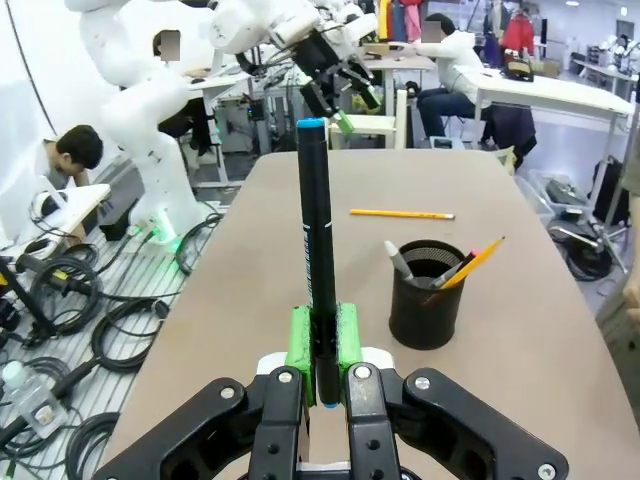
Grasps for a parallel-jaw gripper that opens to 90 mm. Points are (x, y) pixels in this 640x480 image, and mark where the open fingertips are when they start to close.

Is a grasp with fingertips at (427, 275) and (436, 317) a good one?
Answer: Yes

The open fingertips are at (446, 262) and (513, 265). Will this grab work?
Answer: Yes

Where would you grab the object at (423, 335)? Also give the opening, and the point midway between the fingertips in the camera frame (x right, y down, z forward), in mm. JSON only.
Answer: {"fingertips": [[446, 262], [504, 264]], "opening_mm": 61, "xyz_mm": [152, 14, 336]}

